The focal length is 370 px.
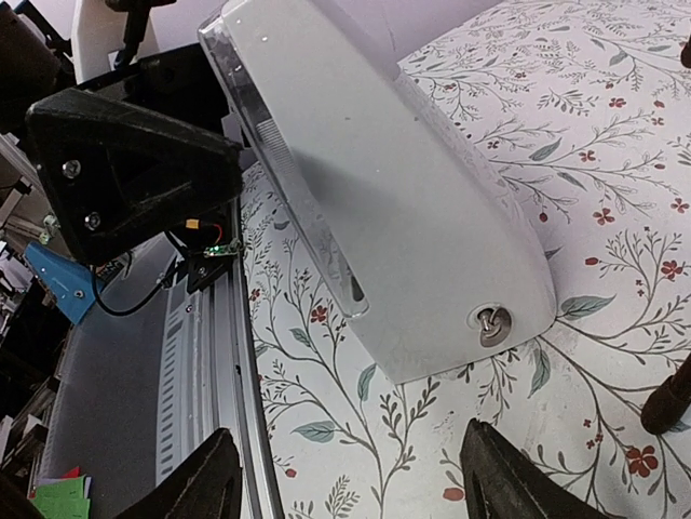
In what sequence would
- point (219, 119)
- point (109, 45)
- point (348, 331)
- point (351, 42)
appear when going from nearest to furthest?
point (351, 42)
point (109, 45)
point (219, 119)
point (348, 331)

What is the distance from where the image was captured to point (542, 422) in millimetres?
148

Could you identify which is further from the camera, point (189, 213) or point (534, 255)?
point (534, 255)

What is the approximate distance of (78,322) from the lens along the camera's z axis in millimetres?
655

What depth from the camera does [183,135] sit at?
90 millimetres

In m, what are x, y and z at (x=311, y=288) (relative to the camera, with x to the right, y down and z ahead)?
(-0.029, 0.025, 0.305)

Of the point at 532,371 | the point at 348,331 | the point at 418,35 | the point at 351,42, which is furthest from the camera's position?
the point at 418,35

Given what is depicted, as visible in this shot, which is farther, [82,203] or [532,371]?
[532,371]

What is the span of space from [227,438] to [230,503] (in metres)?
0.020

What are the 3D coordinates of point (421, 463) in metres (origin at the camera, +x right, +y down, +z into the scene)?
(0.039, 0.107, 0.169)

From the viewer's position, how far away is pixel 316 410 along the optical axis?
0.739 feet

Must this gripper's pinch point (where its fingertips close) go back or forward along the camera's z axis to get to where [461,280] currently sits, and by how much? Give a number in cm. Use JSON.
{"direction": "forward", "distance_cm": 5.7}

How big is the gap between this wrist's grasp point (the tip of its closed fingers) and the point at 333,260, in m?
0.082

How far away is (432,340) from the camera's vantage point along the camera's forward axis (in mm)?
174

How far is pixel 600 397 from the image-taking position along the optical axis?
0.453 feet

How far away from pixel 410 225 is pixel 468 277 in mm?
36

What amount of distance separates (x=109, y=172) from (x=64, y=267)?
0.724 m

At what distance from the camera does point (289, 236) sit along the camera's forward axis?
376 mm

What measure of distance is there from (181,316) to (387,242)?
33.7cm

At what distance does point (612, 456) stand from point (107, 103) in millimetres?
239

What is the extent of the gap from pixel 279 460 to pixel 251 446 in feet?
0.096

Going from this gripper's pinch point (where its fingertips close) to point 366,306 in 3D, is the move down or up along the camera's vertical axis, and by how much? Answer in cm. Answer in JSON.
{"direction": "up", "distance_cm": 3.0}

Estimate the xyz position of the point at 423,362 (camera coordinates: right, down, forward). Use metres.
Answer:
(0.041, 0.055, 0.187)

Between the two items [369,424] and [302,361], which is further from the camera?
[302,361]

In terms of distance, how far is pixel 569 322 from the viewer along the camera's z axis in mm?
170

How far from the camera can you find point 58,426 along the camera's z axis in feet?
1.415

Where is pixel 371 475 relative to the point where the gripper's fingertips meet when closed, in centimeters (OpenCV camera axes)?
(1.2, 6.7, 8.4)
